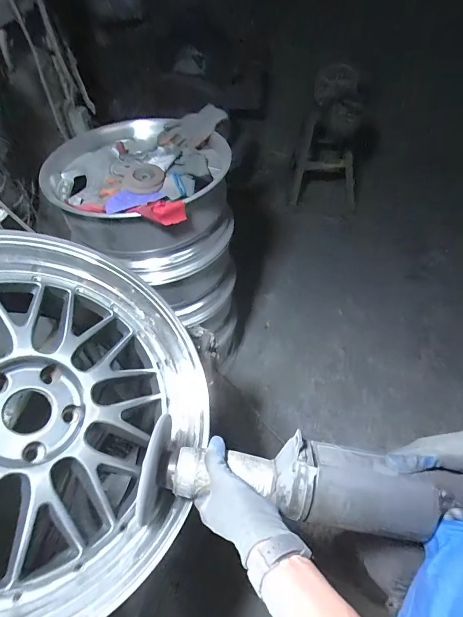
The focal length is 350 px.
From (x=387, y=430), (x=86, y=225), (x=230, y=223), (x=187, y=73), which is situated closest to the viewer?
(x=86, y=225)

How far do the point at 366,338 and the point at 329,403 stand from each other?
0.433 meters

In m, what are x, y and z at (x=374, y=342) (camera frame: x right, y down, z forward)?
(0.644, 0.152, 1.580)

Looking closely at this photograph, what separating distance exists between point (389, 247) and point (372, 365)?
619 millimetres

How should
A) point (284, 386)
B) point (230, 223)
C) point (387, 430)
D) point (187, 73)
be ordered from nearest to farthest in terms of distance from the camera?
point (230, 223), point (387, 430), point (284, 386), point (187, 73)

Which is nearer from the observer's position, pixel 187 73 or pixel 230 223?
pixel 230 223

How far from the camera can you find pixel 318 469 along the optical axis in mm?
445

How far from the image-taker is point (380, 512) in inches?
17.33

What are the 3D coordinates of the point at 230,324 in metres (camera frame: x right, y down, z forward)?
(-0.006, 0.066, 1.497)

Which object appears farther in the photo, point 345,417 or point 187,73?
point 187,73

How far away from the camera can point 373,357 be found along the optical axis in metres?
1.527

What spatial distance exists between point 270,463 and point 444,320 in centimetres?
153.5

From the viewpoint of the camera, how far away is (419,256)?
171.3 cm

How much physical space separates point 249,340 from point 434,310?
934 millimetres

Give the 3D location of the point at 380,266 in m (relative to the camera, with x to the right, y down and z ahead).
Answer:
(0.762, -0.213, 1.788)

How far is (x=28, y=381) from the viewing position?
0.509 meters

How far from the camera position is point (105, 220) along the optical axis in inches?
32.49

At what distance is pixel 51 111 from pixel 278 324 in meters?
1.127

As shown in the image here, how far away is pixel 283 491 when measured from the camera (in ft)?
1.477

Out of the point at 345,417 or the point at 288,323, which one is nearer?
the point at 345,417

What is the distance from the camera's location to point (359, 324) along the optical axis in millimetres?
1634

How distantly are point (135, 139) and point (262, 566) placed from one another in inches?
41.44

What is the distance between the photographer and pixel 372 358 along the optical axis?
5.004ft
